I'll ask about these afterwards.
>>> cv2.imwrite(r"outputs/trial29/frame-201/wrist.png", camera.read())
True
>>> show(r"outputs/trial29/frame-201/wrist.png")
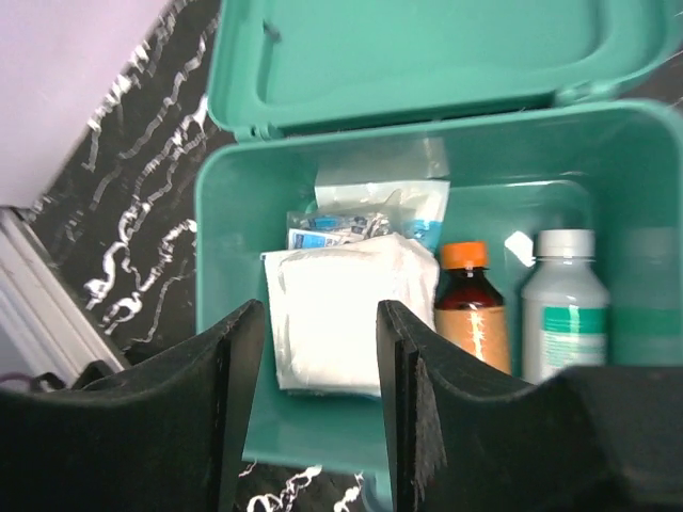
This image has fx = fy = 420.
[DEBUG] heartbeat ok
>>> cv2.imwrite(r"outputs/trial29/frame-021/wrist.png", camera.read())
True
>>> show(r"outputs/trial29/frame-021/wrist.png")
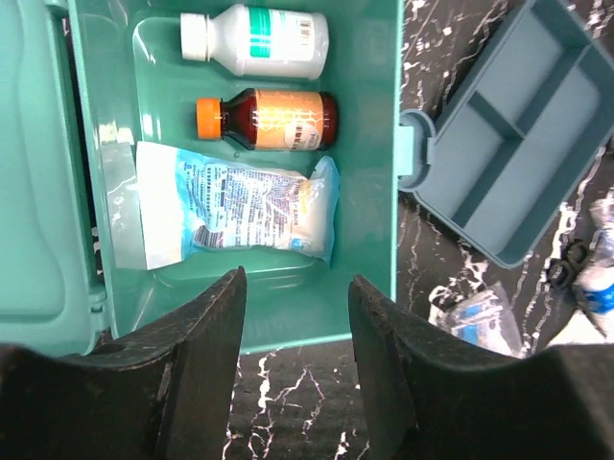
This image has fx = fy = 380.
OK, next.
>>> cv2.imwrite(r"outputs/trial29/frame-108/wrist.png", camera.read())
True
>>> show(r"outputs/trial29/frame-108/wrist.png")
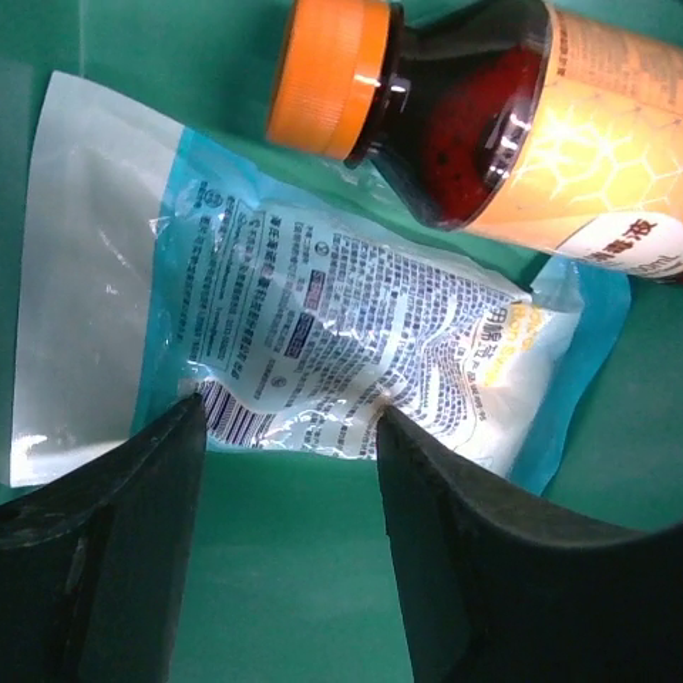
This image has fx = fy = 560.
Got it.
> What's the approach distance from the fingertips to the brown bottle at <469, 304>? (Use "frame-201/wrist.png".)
Approx. 0.055 metres
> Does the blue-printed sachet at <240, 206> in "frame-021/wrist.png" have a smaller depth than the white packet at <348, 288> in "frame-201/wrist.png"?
No
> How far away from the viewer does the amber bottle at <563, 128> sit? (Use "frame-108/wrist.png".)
Approx. 0.092 metres
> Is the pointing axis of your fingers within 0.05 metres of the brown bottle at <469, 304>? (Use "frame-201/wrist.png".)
No
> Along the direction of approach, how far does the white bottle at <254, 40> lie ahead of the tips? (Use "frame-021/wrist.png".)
Approx. 0.177 metres
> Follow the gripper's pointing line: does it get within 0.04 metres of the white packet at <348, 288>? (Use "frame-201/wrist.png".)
No
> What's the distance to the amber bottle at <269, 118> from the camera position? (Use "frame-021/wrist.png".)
Approx. 0.261 metres
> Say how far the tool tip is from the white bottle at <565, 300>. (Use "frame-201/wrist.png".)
Approx. 0.156 metres
